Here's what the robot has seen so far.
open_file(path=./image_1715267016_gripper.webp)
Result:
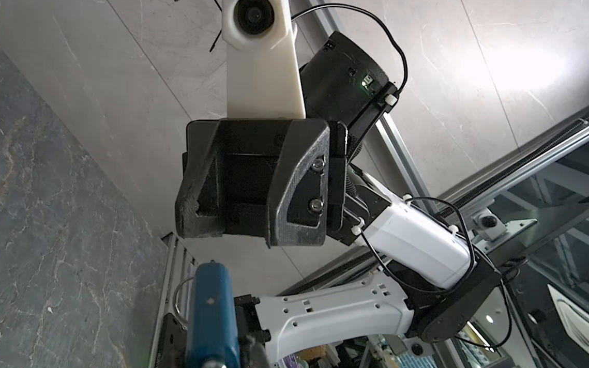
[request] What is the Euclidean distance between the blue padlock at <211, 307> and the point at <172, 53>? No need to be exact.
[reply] roughly 24 in
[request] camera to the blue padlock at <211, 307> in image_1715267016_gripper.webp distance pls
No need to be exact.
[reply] roughly 3 in
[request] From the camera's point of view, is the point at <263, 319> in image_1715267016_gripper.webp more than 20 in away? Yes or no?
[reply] no
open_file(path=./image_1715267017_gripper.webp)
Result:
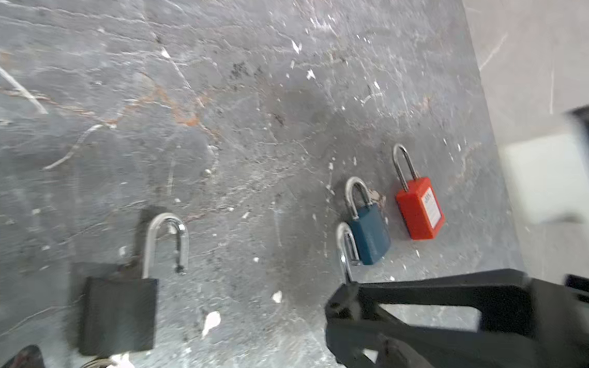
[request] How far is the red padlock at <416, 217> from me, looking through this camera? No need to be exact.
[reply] roughly 14 in
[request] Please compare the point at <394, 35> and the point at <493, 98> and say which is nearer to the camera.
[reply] the point at <394, 35>
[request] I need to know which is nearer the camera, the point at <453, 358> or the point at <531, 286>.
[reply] the point at <453, 358>
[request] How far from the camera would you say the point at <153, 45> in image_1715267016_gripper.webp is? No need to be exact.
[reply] roughly 23 in
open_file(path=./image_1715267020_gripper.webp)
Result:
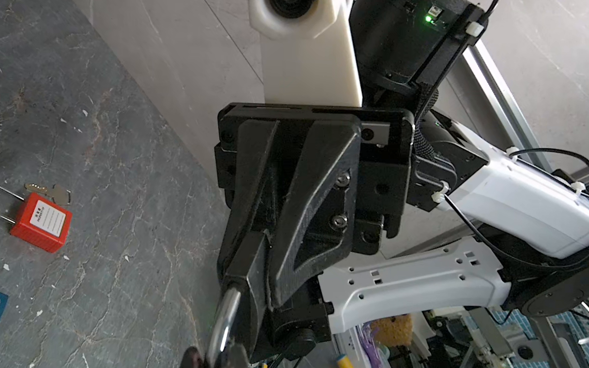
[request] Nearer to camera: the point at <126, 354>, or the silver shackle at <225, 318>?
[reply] the silver shackle at <225, 318>
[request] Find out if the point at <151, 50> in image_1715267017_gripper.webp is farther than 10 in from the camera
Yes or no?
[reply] no
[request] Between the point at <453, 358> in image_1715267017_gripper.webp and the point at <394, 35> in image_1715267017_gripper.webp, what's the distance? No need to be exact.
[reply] roughly 15 in
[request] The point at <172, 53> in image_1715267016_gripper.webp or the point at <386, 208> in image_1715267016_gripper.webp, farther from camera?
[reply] the point at <172, 53> in image_1715267016_gripper.webp
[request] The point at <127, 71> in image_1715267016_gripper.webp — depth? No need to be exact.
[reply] roughly 23 in
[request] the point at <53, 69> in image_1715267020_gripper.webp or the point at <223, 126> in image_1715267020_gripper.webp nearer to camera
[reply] the point at <223, 126> in image_1715267020_gripper.webp
